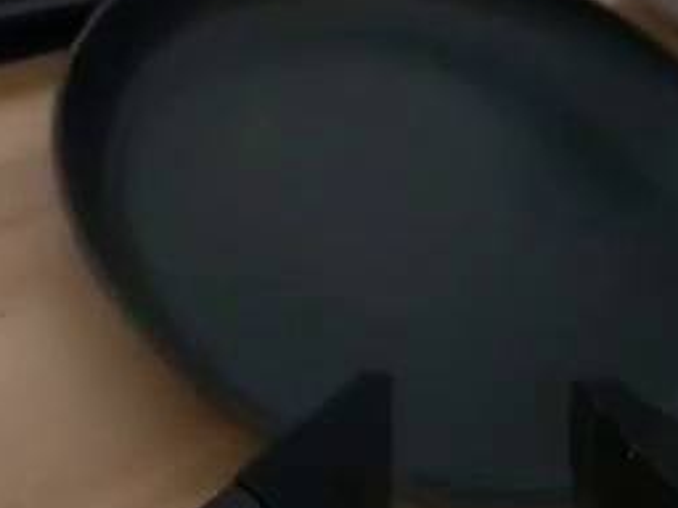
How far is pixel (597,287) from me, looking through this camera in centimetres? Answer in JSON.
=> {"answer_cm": 28.6}
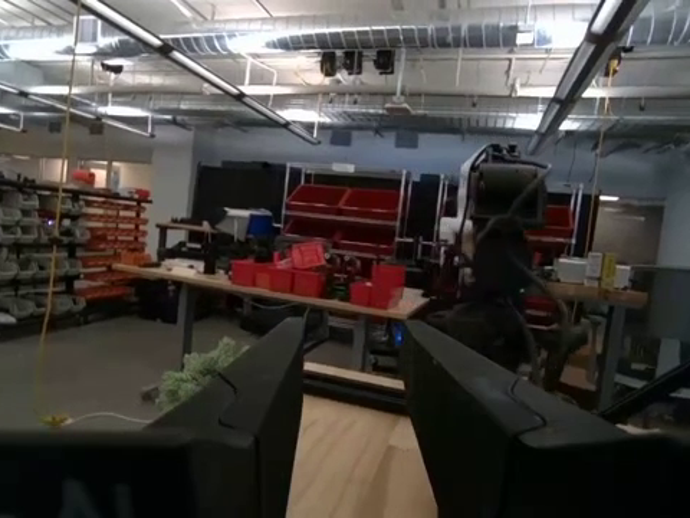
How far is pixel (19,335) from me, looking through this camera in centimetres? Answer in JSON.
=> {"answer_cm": 360.2}
